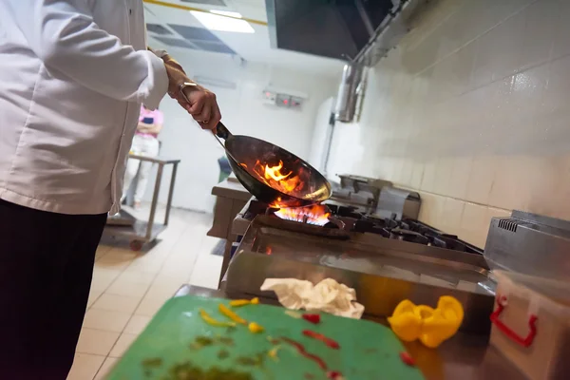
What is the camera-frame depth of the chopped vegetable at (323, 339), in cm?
52.3
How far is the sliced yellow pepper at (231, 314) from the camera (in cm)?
53.9
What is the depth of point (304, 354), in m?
0.484
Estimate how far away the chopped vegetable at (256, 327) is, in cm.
51.4
